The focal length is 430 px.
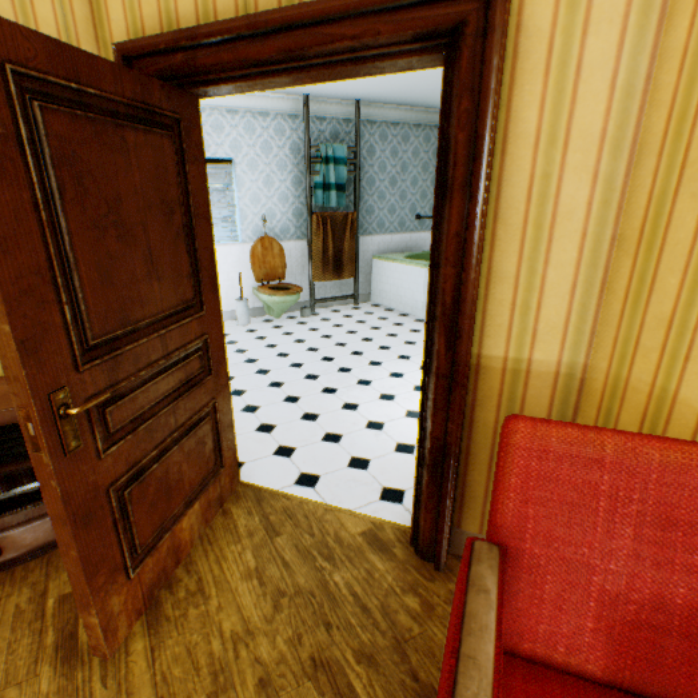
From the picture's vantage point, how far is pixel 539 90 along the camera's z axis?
1574 mm

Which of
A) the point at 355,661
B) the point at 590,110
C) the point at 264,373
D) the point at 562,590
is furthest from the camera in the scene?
the point at 264,373

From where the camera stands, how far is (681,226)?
145 centimetres

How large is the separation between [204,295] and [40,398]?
3.48 feet

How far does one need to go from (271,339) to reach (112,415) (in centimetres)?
427

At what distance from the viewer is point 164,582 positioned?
203cm

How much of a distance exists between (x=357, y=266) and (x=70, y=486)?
648 cm

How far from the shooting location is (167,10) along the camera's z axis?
6.40 feet

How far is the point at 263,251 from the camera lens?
263 inches

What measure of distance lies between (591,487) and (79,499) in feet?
5.51

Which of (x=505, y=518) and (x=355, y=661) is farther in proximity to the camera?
(x=355, y=661)

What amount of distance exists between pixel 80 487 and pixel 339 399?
8.94ft

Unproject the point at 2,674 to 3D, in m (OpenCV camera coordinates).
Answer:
(-1.41, 1.33, 1.60)

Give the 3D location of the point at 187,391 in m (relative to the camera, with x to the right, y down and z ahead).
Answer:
(-0.83, 0.22, 2.13)

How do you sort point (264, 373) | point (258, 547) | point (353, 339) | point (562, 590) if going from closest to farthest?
point (562, 590)
point (258, 547)
point (264, 373)
point (353, 339)

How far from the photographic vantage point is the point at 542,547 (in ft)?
3.91

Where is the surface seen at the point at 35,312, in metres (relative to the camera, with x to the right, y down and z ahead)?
(-0.98, -0.11, 1.29)

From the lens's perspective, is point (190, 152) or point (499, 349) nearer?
point (499, 349)

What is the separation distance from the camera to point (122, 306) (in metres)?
1.65

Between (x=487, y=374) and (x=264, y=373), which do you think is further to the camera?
(x=264, y=373)

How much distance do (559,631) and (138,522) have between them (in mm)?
1636

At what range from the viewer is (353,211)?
293 inches

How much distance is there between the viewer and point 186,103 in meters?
2.01
